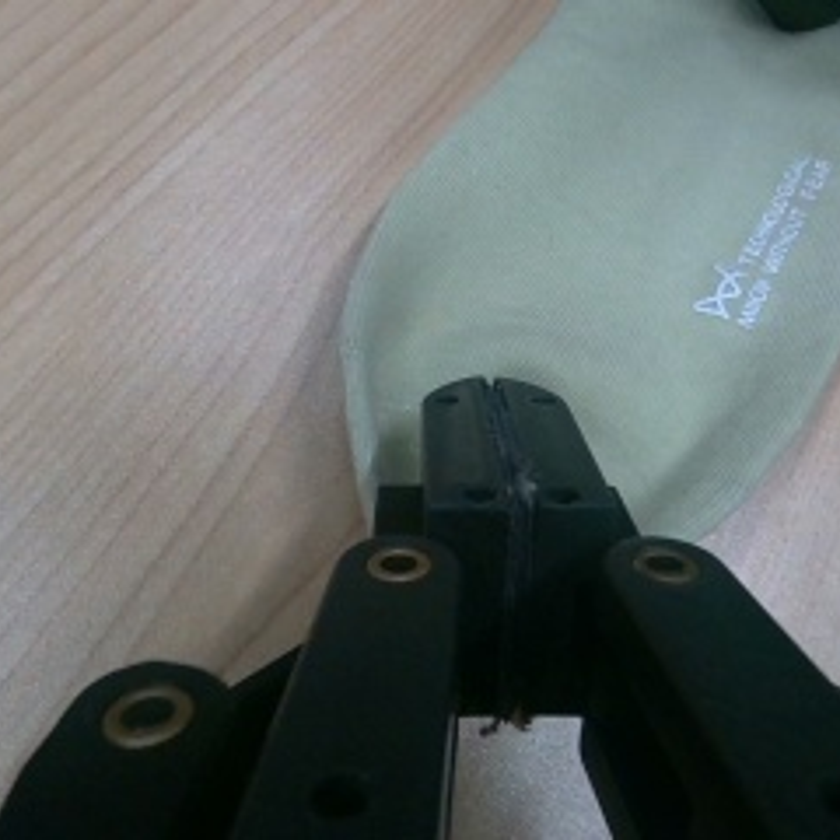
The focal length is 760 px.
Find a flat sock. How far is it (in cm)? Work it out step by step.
Position in the image: (656, 229)
Opposite edges: (459, 125), (837, 352)
Size in the image = √((837 − 459)² + (352 − 125)²) = 441 px
True size ≈ 7.6 cm
Depth = focal length × true size / size in the image = 760 × 7.6 / 441 = 13.1 cm
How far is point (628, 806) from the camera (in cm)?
6.7
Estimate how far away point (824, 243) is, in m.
0.138
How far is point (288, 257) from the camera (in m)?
0.127
